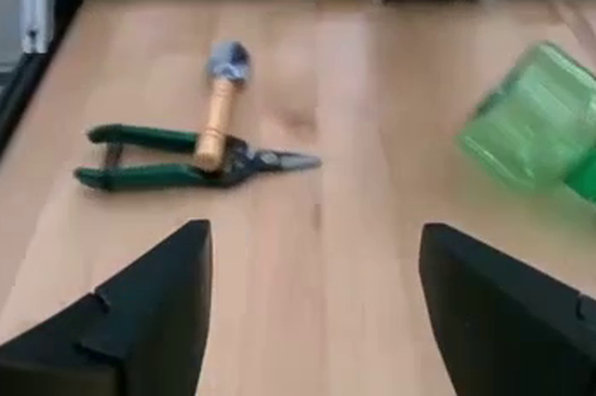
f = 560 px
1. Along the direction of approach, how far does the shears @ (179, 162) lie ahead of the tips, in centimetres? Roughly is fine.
28 cm
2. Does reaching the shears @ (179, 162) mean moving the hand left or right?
left
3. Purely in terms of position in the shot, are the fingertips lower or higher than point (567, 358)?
higher
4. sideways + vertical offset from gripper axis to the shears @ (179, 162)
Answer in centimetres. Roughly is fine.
left 8 cm, then down 9 cm
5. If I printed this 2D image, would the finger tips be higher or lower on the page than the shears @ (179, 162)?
lower
